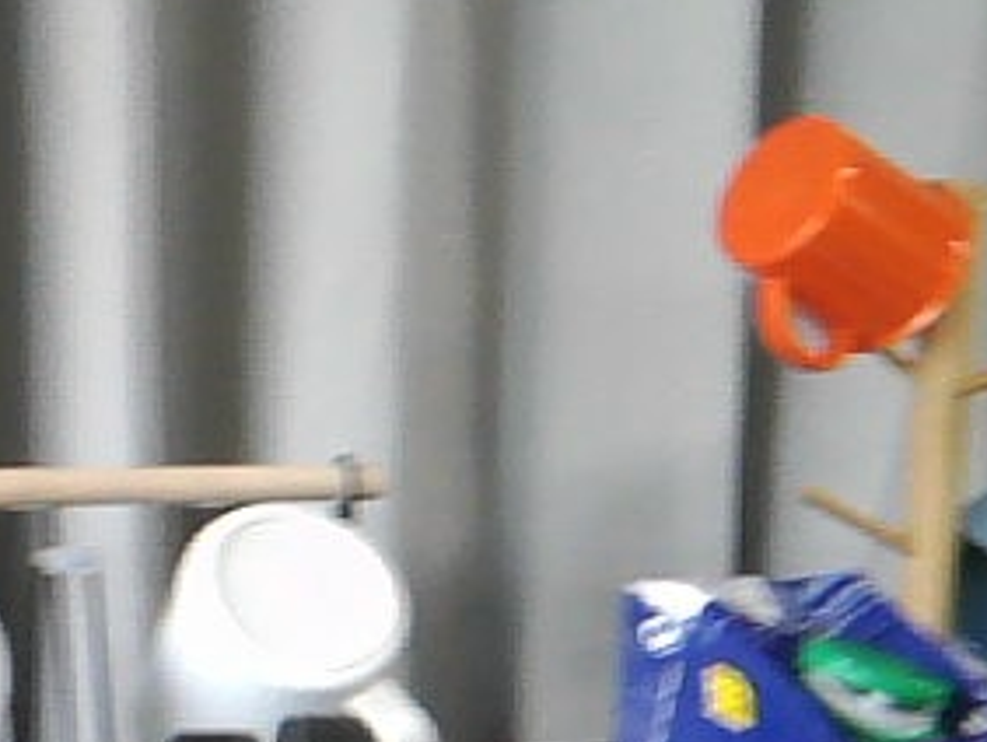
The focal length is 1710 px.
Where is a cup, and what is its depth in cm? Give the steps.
Location: (852, 250)
Edges: (725, 191), (936, 314)
Size in the image = √((936 − 725)² + (314 − 191)²) = 244 px
Actual size ≈ 9.4 cm
Depth = focal length × actual size / size in the image = 1710 × 9.4 / 244 = 65.9 cm
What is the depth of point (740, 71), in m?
0.785
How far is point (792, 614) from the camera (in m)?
0.393
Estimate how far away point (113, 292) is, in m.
0.721
